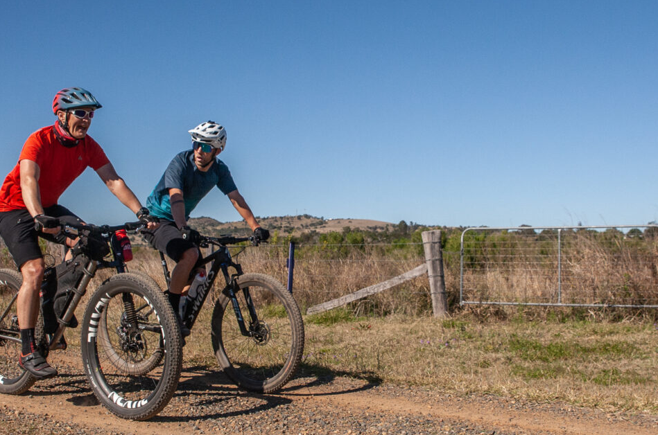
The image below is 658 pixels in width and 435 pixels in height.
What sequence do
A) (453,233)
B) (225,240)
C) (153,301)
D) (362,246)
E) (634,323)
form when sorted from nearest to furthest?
1. (153,301)
2. (225,240)
3. (634,323)
4. (362,246)
5. (453,233)

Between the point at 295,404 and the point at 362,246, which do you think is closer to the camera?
the point at 295,404

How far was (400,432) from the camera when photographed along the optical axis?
4152mm

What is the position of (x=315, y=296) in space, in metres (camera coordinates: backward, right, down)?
(-11.64, -0.25, 1.47)

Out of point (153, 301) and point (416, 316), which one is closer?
point (153, 301)

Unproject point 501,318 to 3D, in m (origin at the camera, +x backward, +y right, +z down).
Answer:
(-10.35, 2.87, 1.68)

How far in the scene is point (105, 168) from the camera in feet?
18.3

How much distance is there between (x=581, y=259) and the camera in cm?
1057

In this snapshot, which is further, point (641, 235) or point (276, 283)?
point (641, 235)

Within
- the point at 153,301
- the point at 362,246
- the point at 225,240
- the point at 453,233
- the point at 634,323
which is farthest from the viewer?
the point at 453,233

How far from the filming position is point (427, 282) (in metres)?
10.9

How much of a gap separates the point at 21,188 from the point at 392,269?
7.56 m

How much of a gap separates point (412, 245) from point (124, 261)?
8312 millimetres

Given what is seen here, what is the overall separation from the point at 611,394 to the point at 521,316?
4.96 metres

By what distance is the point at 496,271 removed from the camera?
36.0 feet

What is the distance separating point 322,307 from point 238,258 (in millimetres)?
2676

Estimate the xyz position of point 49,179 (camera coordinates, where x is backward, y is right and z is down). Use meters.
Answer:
(-5.15, -2.29, -0.31)

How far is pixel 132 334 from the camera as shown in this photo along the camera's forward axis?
16.3ft

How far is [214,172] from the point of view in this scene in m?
5.96

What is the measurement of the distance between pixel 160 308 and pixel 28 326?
4.62ft

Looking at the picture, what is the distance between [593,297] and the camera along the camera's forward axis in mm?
10267

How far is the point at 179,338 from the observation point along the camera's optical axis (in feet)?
14.2

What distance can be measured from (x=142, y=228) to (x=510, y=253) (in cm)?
813
